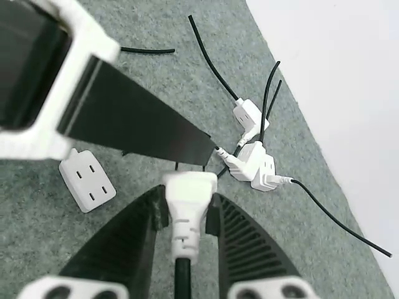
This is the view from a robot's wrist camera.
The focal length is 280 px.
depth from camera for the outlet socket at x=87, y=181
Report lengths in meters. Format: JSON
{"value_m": 0.261}
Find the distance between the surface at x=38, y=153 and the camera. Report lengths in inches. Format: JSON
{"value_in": 2.8}
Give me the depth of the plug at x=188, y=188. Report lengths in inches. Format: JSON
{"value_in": 5.2}
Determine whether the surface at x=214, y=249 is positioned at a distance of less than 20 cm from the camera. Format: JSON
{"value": false}
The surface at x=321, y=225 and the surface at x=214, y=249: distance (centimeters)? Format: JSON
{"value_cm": 21.1}
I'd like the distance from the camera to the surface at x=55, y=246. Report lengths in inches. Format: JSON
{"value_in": 9.6}
